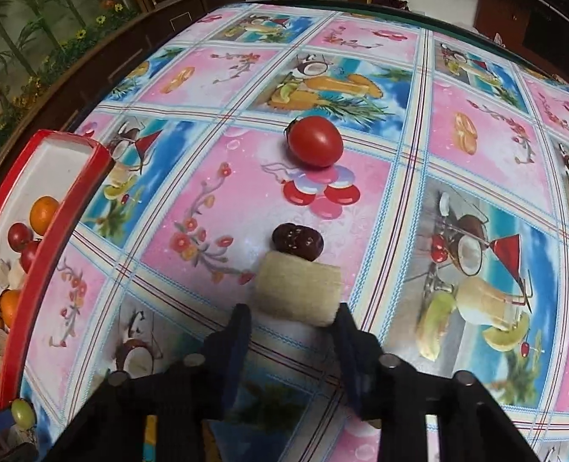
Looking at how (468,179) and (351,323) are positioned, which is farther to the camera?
(468,179)

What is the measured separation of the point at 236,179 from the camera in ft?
0.555

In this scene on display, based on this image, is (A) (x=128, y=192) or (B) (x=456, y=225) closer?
(B) (x=456, y=225)

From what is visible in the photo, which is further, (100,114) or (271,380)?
(100,114)

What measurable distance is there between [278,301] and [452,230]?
109 mm

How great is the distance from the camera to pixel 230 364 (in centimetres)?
7.7

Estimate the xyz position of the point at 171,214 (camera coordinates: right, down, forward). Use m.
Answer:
(-0.076, -0.012, 0.165)

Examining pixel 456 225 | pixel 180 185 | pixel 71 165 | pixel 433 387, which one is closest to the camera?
pixel 433 387

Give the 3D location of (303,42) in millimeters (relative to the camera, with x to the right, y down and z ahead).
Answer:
(22, -232, 260)

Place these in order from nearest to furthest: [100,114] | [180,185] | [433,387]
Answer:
[433,387], [180,185], [100,114]

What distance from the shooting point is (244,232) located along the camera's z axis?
0.151m

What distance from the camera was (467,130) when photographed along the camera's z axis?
16.8 cm

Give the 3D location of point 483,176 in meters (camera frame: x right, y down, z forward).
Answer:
(0.143, -0.041, 0.147)

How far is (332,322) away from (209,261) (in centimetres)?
7.8

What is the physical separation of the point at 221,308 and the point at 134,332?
6.1 cm

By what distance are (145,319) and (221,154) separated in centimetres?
12.3

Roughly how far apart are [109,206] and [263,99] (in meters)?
0.157

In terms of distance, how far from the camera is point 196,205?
16.5cm

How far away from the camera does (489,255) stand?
123mm

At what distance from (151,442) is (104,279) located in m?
0.113

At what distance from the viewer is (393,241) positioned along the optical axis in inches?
5.35

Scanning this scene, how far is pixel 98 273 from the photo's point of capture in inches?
6.07

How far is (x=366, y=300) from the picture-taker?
12.4cm
